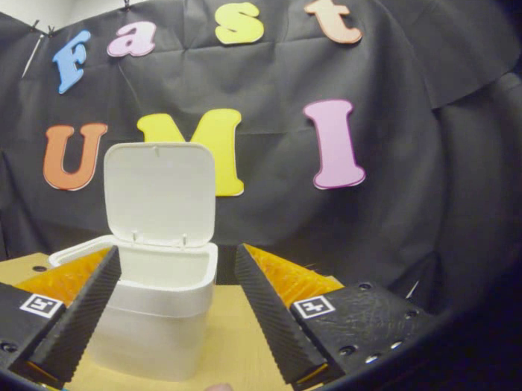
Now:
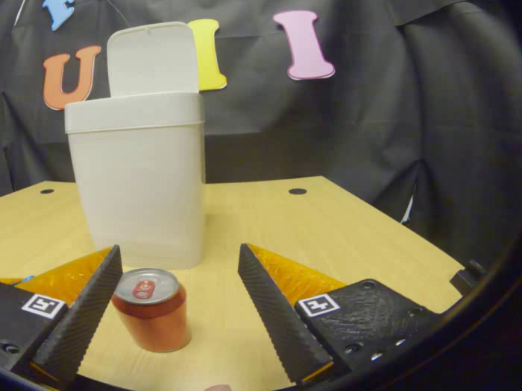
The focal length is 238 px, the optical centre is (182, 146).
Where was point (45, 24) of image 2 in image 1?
[53, 83]
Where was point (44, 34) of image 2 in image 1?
[50, 95]
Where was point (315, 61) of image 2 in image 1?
[345, 166]
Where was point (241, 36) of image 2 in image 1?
[265, 133]
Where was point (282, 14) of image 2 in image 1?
[314, 105]
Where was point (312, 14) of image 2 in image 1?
[346, 104]
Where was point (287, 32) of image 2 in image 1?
[318, 129]
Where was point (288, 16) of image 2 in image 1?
[321, 108]
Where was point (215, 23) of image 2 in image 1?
[237, 115]
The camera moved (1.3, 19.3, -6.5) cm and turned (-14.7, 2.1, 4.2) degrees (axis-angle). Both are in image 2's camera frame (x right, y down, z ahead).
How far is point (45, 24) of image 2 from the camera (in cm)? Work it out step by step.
Same point in image 1: (53, 83)
Lens distortion: too large to triangulate
Estimated depth: about 96.2 cm
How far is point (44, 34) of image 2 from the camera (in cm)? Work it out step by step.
Same point in image 1: (50, 95)
Lens distortion: too large to triangulate
Estimated depth: about 96.5 cm
